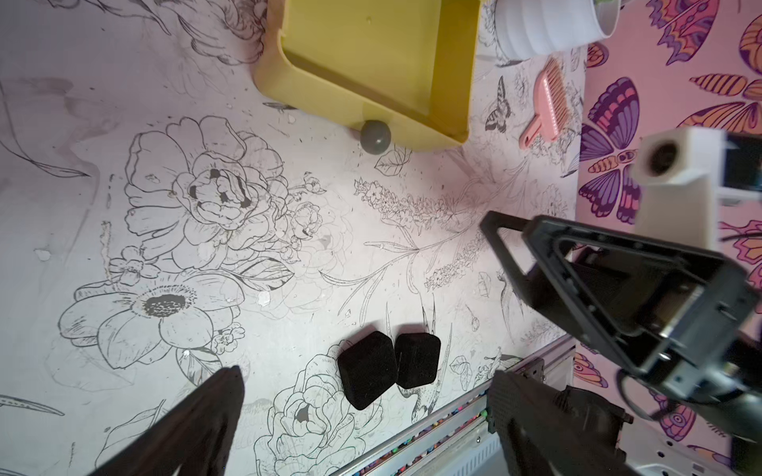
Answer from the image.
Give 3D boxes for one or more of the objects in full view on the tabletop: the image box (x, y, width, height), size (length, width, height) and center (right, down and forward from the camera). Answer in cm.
black block: [337, 331, 60, 79]; [5.7, 5.2, 2.5]; [-1.7, 12.3, 27.6] cm

